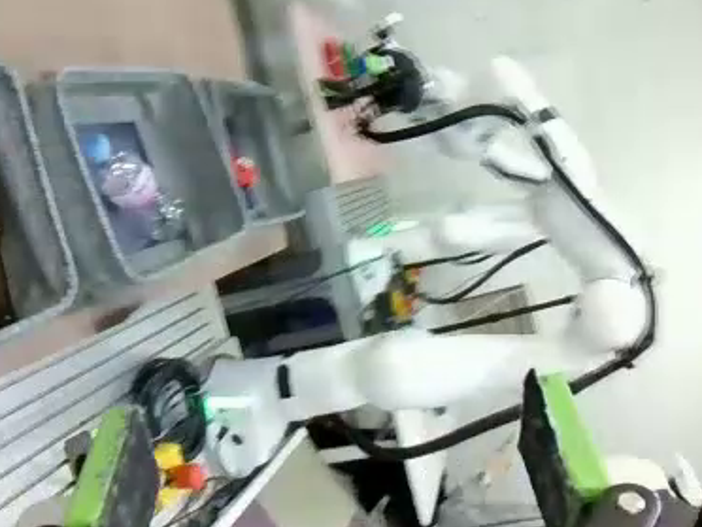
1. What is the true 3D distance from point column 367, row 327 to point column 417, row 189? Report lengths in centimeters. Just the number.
155
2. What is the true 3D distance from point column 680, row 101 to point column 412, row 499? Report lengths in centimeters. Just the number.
243
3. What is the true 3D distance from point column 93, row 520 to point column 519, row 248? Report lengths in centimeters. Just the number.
201
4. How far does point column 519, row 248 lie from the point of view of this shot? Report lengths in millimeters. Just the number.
2031
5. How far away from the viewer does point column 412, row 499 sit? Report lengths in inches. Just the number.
93
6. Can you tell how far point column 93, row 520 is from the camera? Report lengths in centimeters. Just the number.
10
